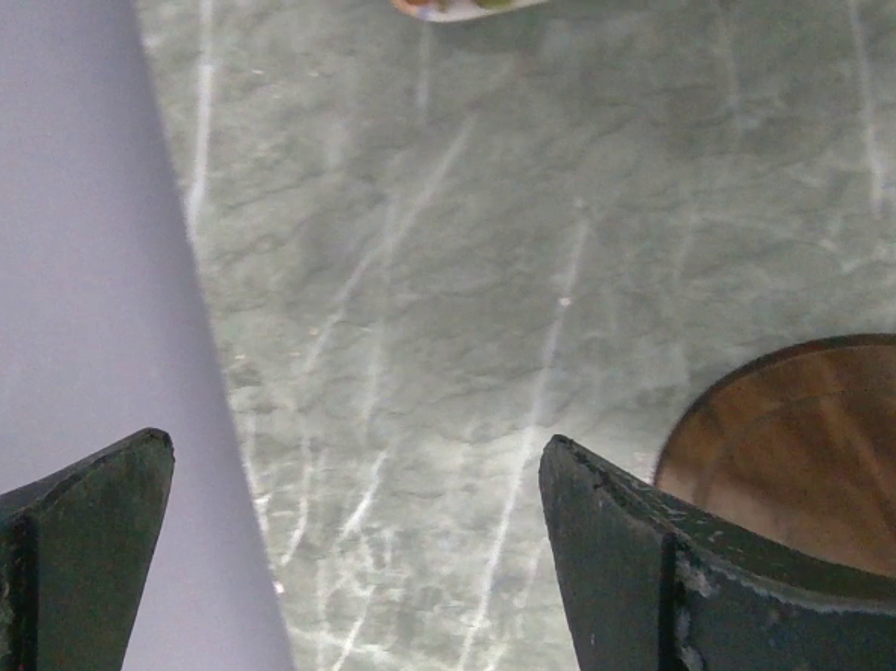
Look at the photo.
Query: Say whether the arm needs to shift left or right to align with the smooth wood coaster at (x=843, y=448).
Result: For the smooth wood coaster at (x=843, y=448), it's right.
